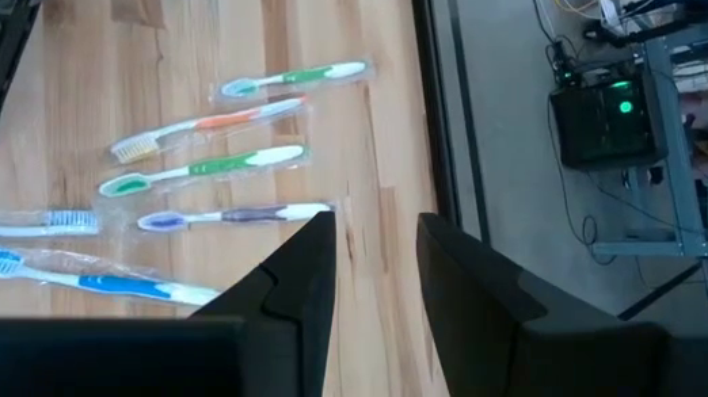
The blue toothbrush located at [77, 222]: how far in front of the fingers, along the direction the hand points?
16.0 centimeters
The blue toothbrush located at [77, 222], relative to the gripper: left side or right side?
left
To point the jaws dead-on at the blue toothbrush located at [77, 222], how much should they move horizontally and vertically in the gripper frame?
18.1 centimeters to the left / 8.9 centimeters down
